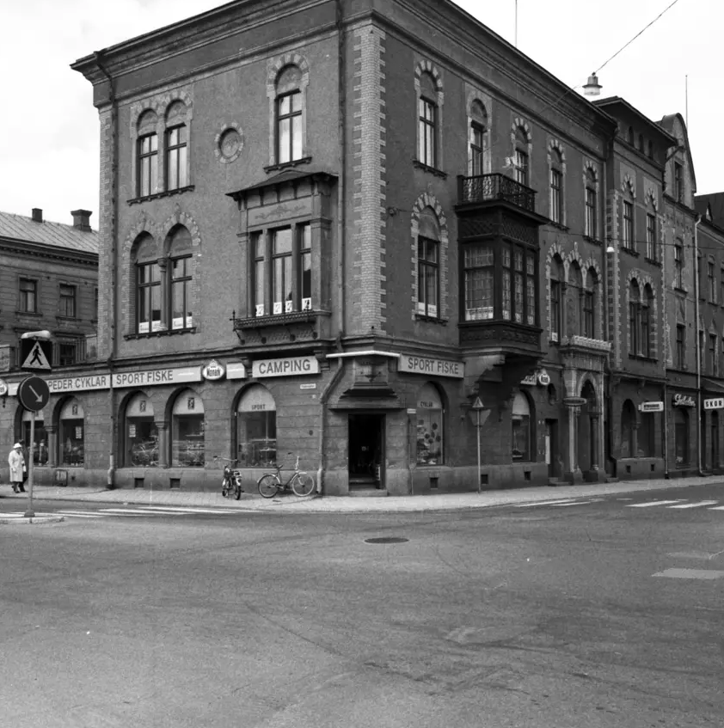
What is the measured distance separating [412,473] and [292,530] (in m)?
11.5

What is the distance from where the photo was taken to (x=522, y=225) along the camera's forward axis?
1262 inches

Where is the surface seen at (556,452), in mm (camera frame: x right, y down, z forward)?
(7622, 3458, 36005)

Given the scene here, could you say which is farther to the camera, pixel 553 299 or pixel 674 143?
pixel 674 143

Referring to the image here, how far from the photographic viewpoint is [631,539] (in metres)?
14.6

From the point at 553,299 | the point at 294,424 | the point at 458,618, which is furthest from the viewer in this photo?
the point at 553,299

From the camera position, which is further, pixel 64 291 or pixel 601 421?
pixel 64 291

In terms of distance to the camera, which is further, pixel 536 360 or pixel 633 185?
pixel 633 185

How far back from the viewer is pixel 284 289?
29335mm

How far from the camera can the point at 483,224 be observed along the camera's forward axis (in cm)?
3108

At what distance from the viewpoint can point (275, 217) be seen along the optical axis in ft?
96.8

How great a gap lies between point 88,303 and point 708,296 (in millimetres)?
37287

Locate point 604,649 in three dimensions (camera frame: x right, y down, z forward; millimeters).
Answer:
(1820, 2138, 6794)

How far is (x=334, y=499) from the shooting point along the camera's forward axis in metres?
26.0

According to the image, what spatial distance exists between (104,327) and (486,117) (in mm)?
15801

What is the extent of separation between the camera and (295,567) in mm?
11362

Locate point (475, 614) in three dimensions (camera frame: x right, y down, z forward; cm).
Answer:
(102, 224, 818)

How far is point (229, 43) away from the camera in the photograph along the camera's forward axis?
31.8 meters

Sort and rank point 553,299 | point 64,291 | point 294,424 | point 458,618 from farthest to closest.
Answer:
point 64,291, point 553,299, point 294,424, point 458,618

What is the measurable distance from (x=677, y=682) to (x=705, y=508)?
1773 centimetres

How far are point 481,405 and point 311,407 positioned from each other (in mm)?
5856

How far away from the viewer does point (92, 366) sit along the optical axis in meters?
34.9

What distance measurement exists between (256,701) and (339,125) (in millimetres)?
24826
